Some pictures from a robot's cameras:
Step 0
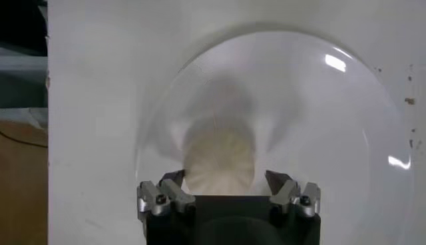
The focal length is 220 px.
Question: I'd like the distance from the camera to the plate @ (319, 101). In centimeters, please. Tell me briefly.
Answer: Estimated at 26.6 cm.

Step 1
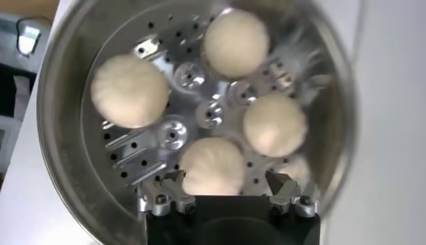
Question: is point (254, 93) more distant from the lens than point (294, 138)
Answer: yes

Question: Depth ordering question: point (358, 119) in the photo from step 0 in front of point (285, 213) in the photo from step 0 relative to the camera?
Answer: no

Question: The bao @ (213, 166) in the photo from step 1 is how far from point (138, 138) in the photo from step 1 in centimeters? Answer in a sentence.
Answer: I get 9.1 cm.

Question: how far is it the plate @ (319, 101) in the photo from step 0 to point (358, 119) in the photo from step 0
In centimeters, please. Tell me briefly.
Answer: Straight line: 5.7 cm.

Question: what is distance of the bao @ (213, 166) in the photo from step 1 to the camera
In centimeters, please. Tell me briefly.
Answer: Maybe 25.0 cm.

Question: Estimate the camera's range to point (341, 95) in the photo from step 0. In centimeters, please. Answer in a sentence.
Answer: Point (341, 95) in the photo from step 0 sits about 26.3 cm away.

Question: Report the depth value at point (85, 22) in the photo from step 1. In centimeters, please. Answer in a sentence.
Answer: I'd estimate 18.5 cm.

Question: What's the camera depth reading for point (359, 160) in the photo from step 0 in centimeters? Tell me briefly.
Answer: Estimated at 27.5 cm.

